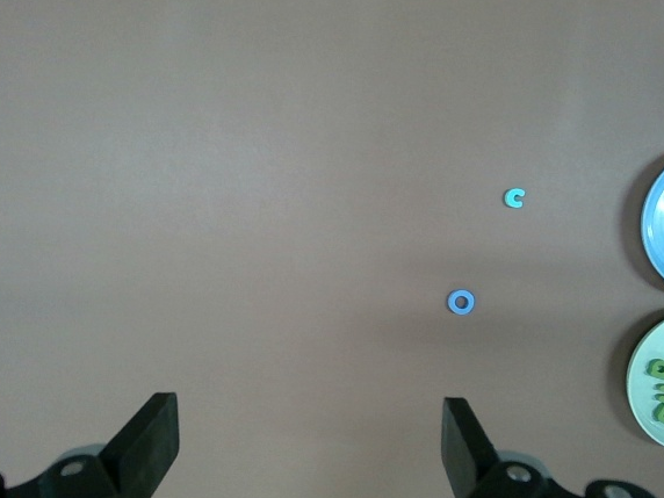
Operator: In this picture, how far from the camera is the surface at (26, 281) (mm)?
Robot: 609mm
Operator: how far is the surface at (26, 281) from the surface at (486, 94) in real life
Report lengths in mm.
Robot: 660mm
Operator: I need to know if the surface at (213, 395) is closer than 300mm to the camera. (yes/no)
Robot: no
